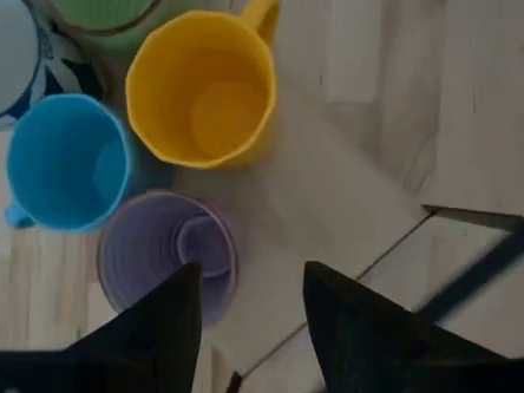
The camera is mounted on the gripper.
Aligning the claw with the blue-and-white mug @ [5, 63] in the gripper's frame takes 5.5 in to the left and 2.5 in up.
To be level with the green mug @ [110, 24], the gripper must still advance 5.8 in.
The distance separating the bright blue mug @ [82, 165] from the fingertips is 9.2 in.
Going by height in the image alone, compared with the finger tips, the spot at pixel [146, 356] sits lower.
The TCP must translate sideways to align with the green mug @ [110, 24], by 3.0 in to the left.
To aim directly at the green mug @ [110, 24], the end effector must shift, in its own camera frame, up.
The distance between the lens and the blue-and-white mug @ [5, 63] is 8.8 in.
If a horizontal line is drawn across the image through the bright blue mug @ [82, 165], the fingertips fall below it.
